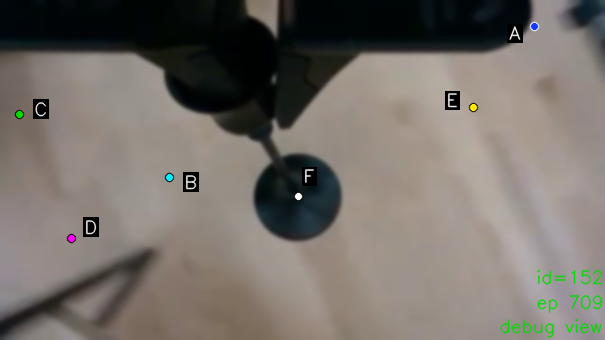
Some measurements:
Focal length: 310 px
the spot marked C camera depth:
29 centimetres
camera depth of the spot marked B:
30 centimetres
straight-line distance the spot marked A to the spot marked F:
36 centimetres
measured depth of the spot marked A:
35 centimetres
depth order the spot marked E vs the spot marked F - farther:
the spot marked E
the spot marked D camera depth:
28 centimetres
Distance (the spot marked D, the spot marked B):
11 centimetres
